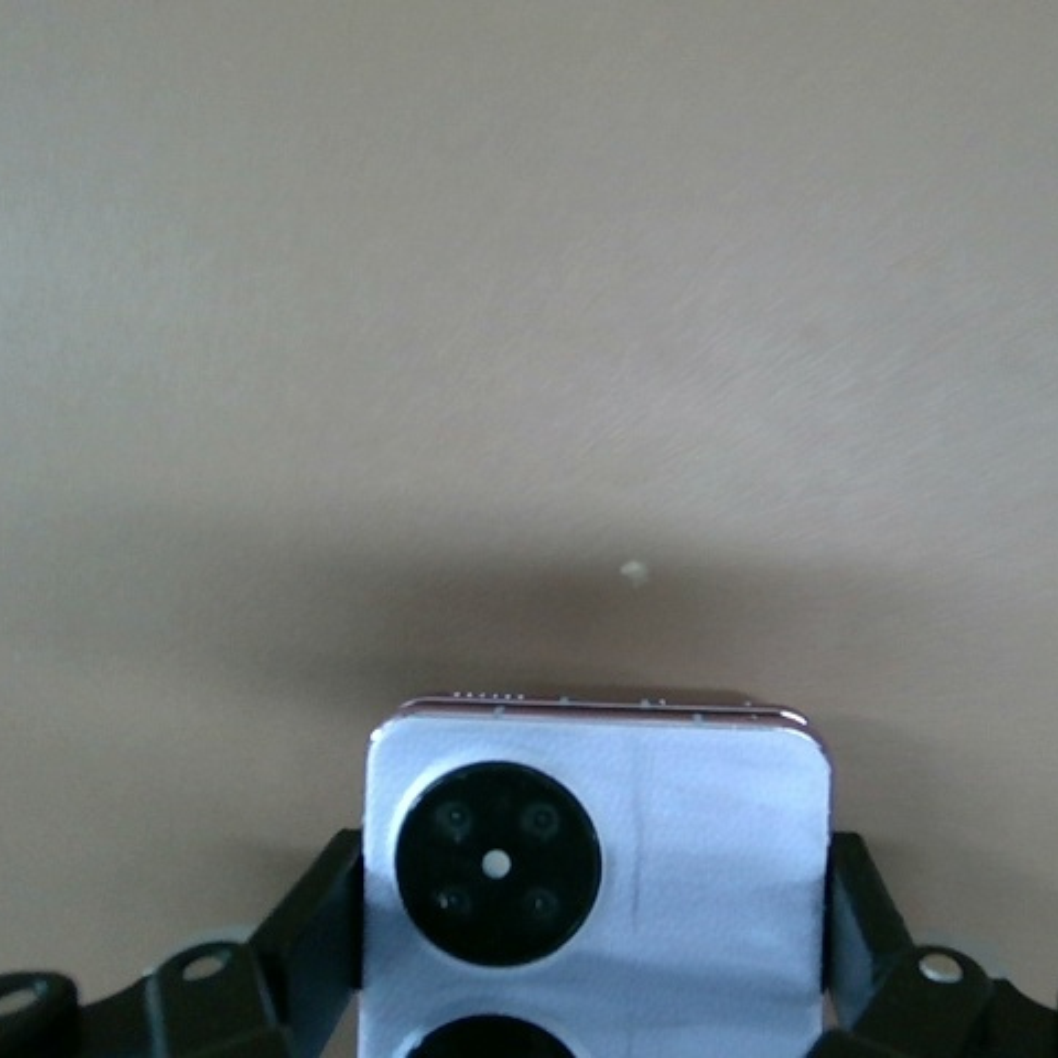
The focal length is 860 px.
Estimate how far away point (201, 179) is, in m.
0.163
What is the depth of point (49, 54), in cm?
16.2
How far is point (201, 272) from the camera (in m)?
0.163
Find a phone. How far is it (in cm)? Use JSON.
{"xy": [594, 880], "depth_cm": 12.8}
